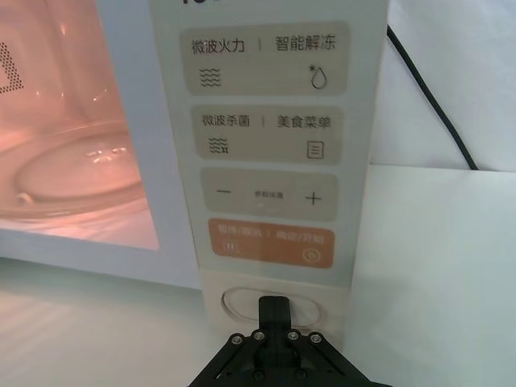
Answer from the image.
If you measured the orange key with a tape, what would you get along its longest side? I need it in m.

0.059 m

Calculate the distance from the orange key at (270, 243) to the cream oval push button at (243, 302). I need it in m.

0.047 m

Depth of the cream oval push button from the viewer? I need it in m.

0.175 m

